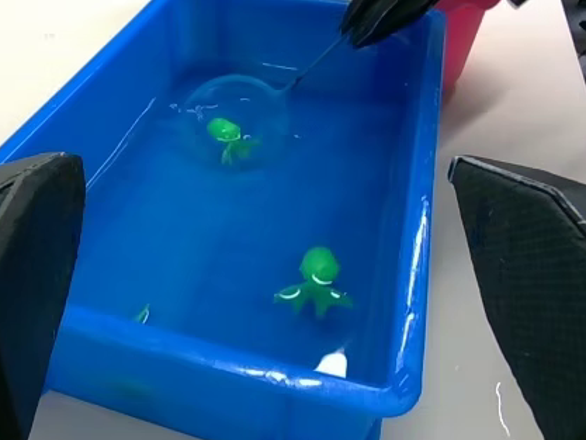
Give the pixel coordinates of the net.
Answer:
(236, 117)

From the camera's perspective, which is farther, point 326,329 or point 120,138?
point 120,138

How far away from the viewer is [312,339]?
237mm

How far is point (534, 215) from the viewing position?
0.252ft

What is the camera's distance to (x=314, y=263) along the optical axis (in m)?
0.257

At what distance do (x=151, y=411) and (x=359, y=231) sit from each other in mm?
133

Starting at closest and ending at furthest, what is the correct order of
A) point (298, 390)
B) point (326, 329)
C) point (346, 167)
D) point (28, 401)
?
1. point (28, 401)
2. point (298, 390)
3. point (326, 329)
4. point (346, 167)

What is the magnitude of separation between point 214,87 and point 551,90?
0.257 metres

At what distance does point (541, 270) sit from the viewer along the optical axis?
7.6 centimetres

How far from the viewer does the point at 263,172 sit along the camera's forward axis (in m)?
0.317

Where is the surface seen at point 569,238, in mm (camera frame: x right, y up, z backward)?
(33, -2, -70)

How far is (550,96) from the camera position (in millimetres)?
426

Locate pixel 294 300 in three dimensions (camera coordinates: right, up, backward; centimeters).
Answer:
(0.0, -3.6, -25.0)

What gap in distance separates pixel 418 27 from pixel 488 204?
250mm

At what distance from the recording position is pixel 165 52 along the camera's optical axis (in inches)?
14.14

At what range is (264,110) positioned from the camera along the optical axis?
0.363 meters

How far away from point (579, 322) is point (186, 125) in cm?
30.7
